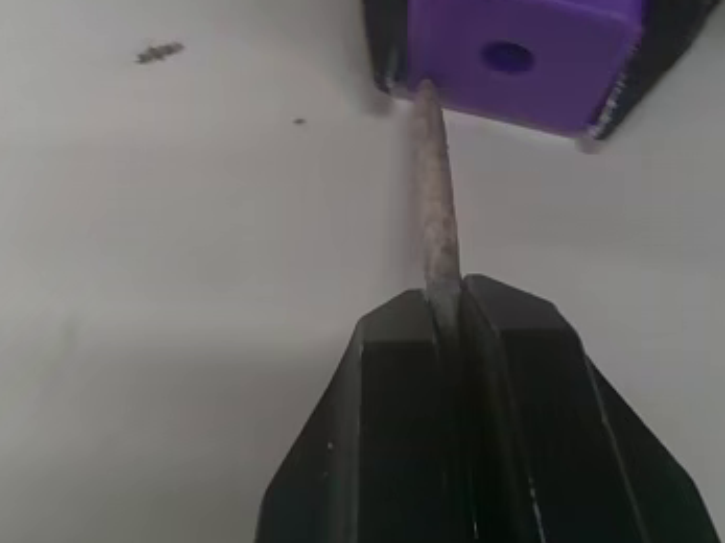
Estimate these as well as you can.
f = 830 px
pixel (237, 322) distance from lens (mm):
112
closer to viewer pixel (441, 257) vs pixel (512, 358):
pixel (512, 358)
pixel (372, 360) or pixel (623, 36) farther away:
pixel (623, 36)
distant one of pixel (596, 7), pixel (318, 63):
pixel (318, 63)
